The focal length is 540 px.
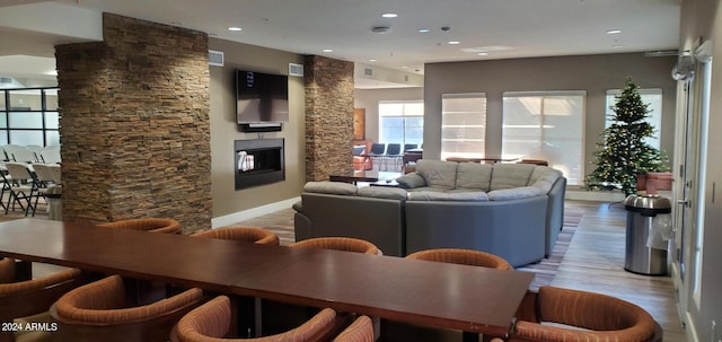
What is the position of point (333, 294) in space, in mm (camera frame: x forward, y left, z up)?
(2057, 104, -465)

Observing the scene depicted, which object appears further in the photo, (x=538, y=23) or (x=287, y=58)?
(x=287, y=58)

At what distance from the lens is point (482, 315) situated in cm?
186

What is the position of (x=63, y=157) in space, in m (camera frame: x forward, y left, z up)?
(6.28, 3.43, 0.16)

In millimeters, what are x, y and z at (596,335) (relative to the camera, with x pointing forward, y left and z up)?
(1752, -758, -530)

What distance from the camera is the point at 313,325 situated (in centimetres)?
181

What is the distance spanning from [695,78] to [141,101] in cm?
556

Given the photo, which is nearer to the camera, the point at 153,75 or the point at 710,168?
the point at 710,168

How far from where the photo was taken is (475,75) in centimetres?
1103

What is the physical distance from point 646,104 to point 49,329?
9.86 metres

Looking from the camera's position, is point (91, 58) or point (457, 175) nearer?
point (91, 58)

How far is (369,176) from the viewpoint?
891 cm

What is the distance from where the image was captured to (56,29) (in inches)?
215

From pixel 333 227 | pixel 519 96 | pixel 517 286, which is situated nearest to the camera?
pixel 517 286

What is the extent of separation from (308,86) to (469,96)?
3465mm

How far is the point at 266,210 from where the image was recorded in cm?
895

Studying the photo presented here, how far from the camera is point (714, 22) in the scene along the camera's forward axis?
3234mm

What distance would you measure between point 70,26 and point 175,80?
4.70 feet

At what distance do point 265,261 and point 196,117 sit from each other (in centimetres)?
501

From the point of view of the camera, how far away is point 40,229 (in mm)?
3279

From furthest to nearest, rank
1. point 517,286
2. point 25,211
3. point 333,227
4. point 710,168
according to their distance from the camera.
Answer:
point 25,211 → point 333,227 → point 710,168 → point 517,286

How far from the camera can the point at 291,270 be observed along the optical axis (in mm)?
2385

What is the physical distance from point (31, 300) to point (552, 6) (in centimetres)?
515
